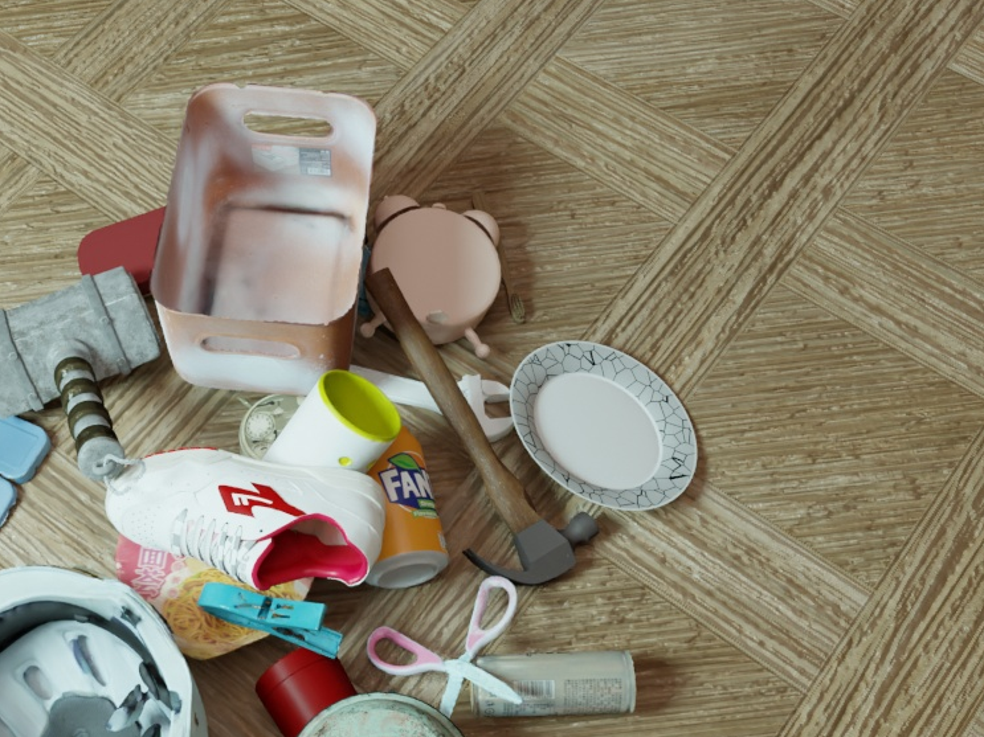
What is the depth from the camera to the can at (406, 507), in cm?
110.5
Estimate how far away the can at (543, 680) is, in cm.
103.7
